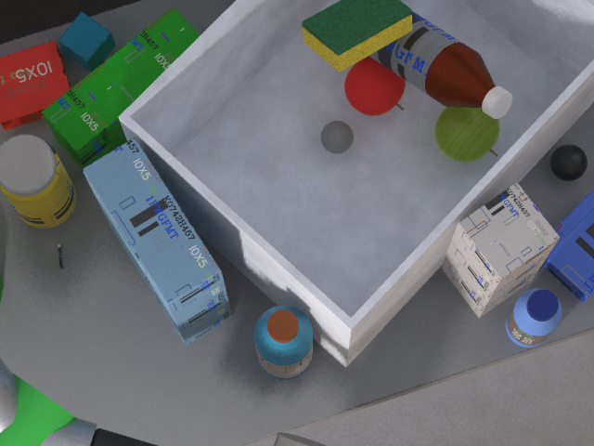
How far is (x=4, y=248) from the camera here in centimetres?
166.1

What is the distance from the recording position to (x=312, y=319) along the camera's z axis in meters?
1.537

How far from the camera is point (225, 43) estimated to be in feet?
5.040

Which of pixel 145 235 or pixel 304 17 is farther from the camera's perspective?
pixel 304 17

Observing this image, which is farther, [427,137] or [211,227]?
[427,137]

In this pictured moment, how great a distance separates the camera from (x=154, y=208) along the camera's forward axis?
144.5 cm

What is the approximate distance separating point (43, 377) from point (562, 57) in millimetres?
645

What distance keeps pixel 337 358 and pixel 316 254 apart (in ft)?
0.382

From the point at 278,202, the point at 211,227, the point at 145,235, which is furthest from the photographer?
the point at 278,202

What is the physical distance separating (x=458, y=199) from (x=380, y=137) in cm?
10.8

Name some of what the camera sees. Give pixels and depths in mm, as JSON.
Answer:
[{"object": "box", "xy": [575, 250], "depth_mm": 1627}]

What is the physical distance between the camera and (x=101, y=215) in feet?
5.478

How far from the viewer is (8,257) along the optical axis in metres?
1.658

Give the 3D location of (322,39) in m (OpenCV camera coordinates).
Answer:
(0.025, -0.183, 1.539)

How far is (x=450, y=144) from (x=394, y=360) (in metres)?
0.235

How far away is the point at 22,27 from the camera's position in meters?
2.082

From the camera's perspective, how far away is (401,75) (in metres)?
1.595

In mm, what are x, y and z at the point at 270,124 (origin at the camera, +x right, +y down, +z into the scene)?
(-29, -108, 1691)
